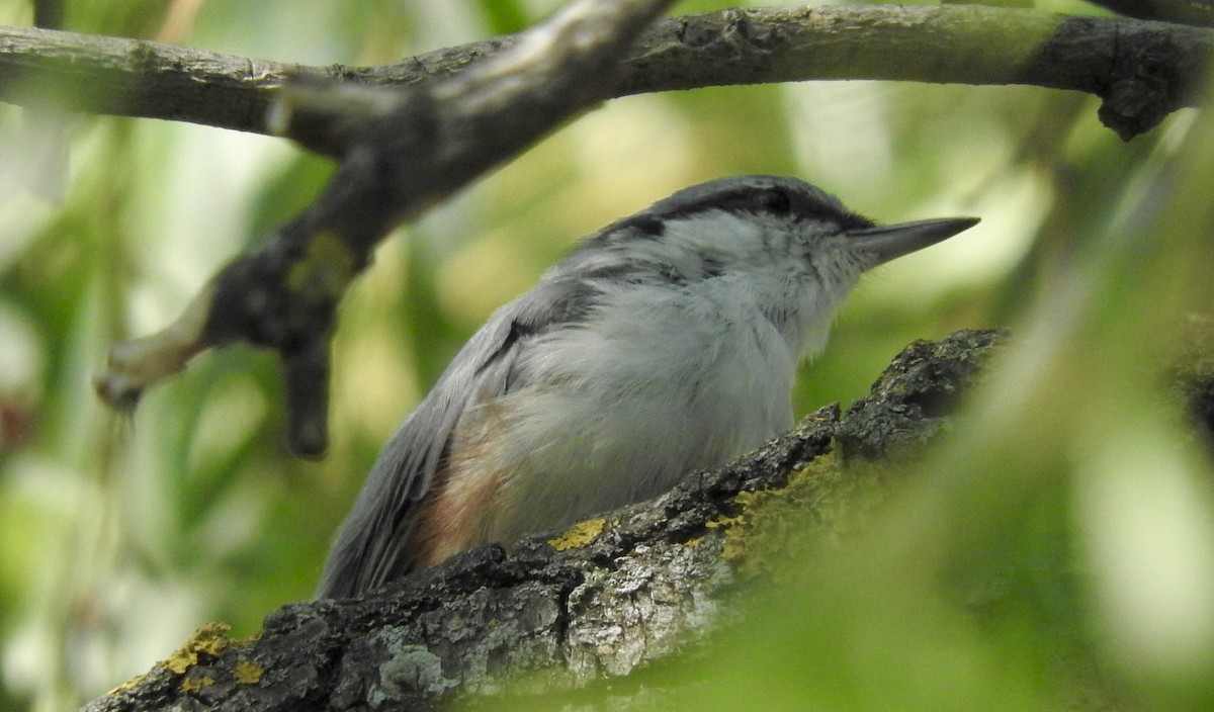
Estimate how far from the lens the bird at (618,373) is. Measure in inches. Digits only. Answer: 10.7
